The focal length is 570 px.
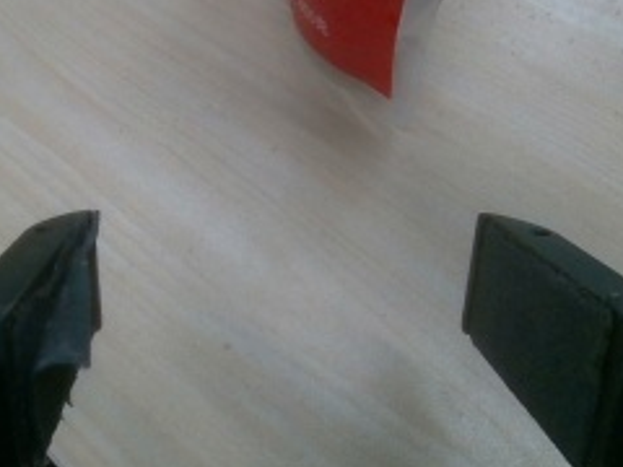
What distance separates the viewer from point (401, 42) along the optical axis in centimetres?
13.8

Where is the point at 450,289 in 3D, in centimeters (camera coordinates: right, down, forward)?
(3.4, 1.4, 14.7)

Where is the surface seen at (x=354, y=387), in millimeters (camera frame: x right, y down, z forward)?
(9, 35, 134)

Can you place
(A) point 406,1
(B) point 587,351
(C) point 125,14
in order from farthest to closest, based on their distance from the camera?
(C) point 125,14 > (A) point 406,1 > (B) point 587,351

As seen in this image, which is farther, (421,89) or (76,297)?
(421,89)

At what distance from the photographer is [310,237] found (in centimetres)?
15.0

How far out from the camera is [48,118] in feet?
0.53

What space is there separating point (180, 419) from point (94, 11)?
13.9 cm

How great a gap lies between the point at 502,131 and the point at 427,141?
2.2 centimetres

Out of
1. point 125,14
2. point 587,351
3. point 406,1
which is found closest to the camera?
point 587,351

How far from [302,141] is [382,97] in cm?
2.9

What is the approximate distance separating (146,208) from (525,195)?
0.10 metres

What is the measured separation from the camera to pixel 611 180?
0.17 m

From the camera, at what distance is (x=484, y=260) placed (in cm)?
10.0

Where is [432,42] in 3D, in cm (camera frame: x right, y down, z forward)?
(3.8, -6.1, 18.5)

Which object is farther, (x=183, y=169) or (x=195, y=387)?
(x=183, y=169)

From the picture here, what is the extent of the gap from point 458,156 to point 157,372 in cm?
10.1

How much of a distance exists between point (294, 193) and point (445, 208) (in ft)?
0.13

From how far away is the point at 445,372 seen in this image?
0.14 meters

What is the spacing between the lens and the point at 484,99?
0.18 meters

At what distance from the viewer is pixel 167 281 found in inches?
5.56

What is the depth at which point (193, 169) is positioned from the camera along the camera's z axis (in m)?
0.16

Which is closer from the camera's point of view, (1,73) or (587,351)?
(587,351)
